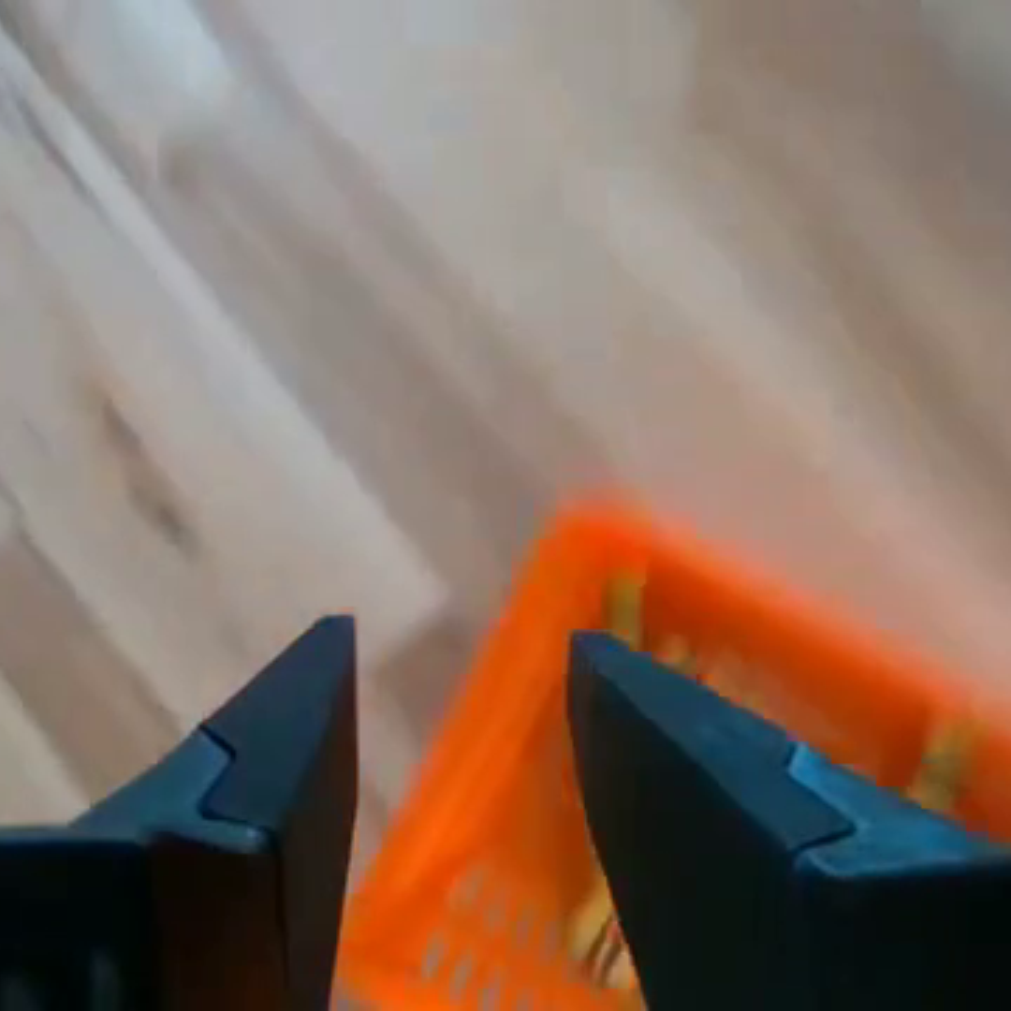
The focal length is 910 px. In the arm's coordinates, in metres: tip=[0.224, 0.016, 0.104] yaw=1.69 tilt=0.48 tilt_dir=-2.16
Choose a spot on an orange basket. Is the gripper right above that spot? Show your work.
Orange basket: at (484, 874)
Spot straight below the gripper: (593, 581)
Gap right in the image ≈ -0.025 m
Gap up in the image ≈ -0.068 m
Image right, in the arm's axes = (cos(yaw), sin(yaw)) = (cos(1.69), sin(1.69)) = (-0.119, 0.993)
Image up, in the arm's axes = (-sin(yaw), cos(yaw)) = (-0.993, -0.119)
Move = gap right × image right + gap up × image up = -0.025 × (-0.119, 0.993) + (-0.068) × (-0.993, -0.119) = (0.070, -0.017) m
Target = tip + move = (0.224, 0.016) + (0.070, -0.017) = (0.294, -0.001) m
Length of the move = √(0.070² + (-0.017)²) = 0.072 m
Lined up (within 0.02 m)? 0.072 ≥ 0.02, so no
